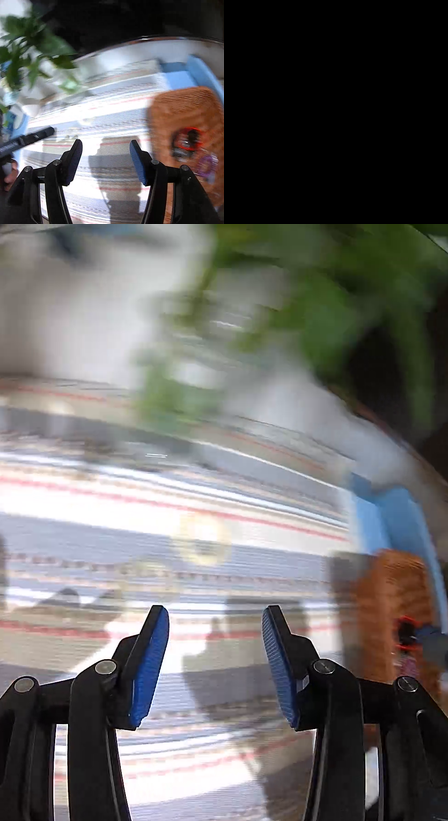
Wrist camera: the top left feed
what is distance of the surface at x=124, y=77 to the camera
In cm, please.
37.7 cm.

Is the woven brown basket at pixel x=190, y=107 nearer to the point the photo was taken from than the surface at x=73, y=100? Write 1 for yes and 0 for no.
1

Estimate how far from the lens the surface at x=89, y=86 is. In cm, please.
41.9 cm.

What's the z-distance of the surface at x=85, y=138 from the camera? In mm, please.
311 mm.

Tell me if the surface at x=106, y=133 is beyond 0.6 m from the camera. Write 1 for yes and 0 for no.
0

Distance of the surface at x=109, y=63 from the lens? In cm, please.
38.1 cm.

